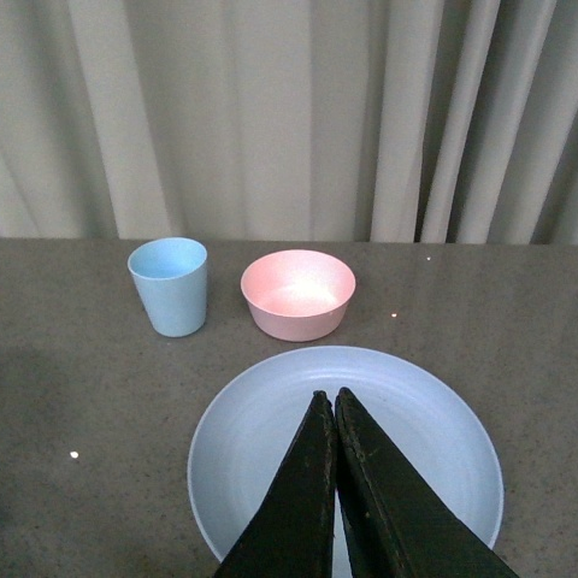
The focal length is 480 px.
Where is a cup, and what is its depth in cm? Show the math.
Location: (167, 267)
Edges: (167, 237), (167, 336)
Span in pixels = 336 - 237 = 99 px
Actual span ~ 10.4 cm
Distance = focal length * actual span / span in pixels = 480 * 10.4 / 99 = 50.4 cm
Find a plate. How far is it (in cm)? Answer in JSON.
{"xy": [246, 430], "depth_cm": 38.8}
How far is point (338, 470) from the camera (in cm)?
8.6
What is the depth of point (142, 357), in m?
0.476
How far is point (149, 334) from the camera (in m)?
0.505
